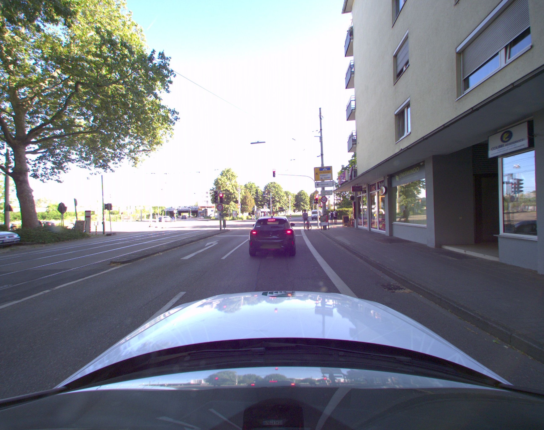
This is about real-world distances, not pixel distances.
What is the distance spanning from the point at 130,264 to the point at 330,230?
41.8ft

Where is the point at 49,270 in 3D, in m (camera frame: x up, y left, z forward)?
(-1.59, 6.43, 5.79)

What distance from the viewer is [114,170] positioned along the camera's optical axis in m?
21.6

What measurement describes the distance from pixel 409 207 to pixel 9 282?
1388 centimetres

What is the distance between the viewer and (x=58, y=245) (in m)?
12.6

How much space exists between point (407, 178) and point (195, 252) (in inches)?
374

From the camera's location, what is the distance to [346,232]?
13489mm

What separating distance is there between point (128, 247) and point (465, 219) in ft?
46.2

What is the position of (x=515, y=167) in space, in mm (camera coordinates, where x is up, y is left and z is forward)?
(1099, -5819, 4939)

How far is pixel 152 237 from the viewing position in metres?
14.3

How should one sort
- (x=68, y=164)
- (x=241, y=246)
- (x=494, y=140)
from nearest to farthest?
(x=494, y=140), (x=241, y=246), (x=68, y=164)

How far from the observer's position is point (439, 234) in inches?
277

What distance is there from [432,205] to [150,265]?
9.52 m

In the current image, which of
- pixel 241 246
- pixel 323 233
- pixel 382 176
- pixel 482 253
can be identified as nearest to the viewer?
pixel 482 253

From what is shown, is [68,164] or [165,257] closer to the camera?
[165,257]

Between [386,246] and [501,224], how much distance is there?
3172mm

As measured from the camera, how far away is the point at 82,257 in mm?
7682

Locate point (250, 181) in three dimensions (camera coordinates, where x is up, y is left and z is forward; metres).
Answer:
(12.15, 9.71, 77.22)

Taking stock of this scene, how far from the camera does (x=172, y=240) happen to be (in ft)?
40.9

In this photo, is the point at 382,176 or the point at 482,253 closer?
the point at 482,253

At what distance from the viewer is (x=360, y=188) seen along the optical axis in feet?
45.2

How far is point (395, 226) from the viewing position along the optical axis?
10.2m

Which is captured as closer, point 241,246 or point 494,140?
point 494,140
